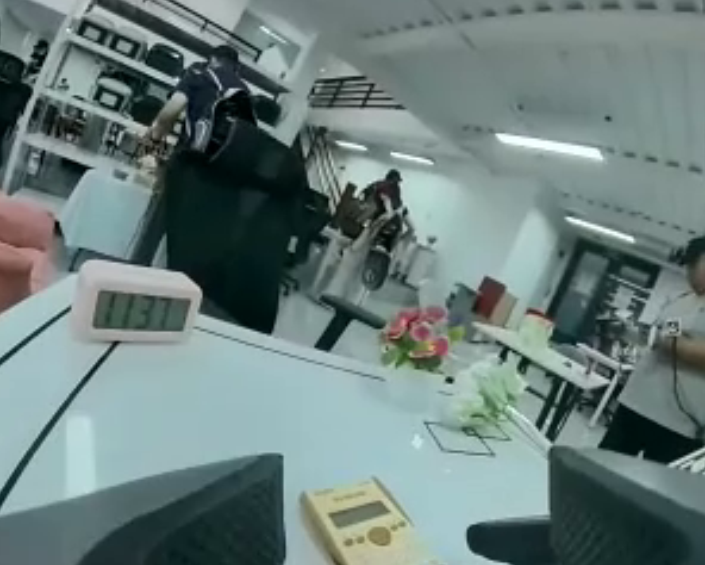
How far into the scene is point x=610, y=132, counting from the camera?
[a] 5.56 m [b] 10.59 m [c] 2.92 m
[c]
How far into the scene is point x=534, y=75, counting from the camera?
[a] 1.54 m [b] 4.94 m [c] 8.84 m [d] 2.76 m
[d]
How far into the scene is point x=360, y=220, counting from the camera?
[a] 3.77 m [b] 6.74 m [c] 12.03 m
[a]
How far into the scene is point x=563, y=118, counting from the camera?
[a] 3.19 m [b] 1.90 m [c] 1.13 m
[a]
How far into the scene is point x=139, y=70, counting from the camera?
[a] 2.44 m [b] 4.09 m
[a]
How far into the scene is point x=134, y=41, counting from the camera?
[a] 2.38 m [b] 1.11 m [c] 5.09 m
[a]
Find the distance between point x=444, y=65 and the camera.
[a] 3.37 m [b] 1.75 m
[a]
